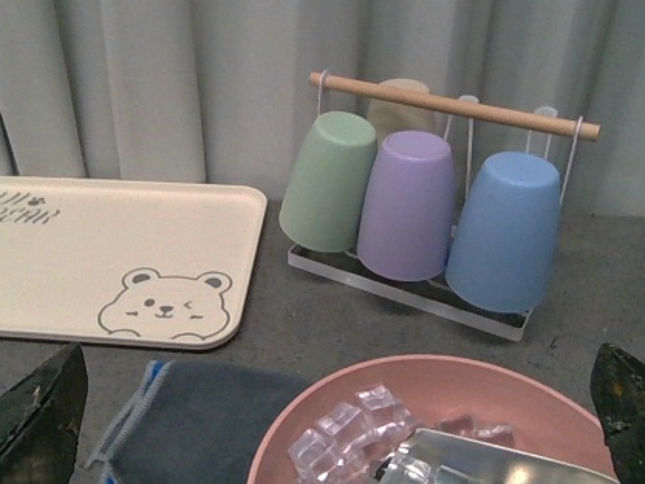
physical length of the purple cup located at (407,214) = 4.8 in
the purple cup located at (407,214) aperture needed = 2.7 in
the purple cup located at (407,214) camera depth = 18.8 in
